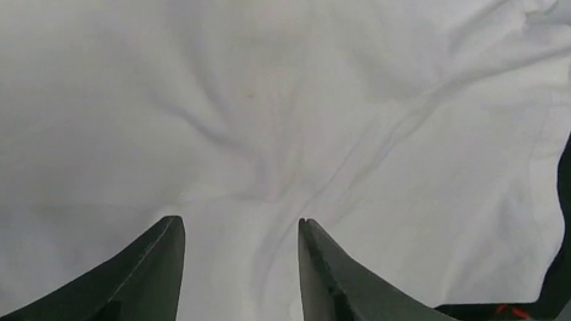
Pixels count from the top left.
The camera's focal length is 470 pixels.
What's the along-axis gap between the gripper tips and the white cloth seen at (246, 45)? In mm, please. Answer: Depth-wise, along the approach, the white cloth lies in front of the fingers by 83 mm.
